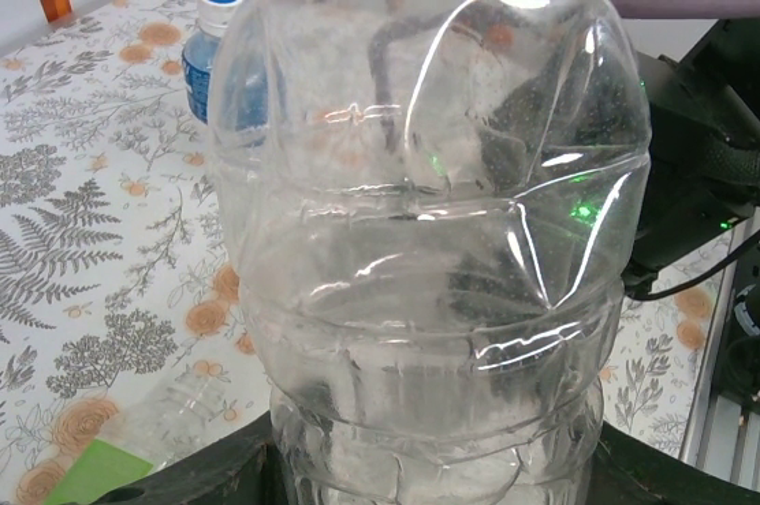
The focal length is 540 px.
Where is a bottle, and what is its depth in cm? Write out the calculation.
Location: (161, 430)
Edges: (53, 489), (221, 394)
Size in the image = sqrt((221 - 53)^2 + (489 - 394)^2) = 193 px
Real size ≈ 11.5 cm
Depth = focal length * real size / size in the image = 540 * 11.5 / 193 = 32.2 cm
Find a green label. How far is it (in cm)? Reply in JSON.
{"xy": [104, 467], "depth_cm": 28.5}
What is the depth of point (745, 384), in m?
0.46
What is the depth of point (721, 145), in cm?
18.9
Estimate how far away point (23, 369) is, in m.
0.36
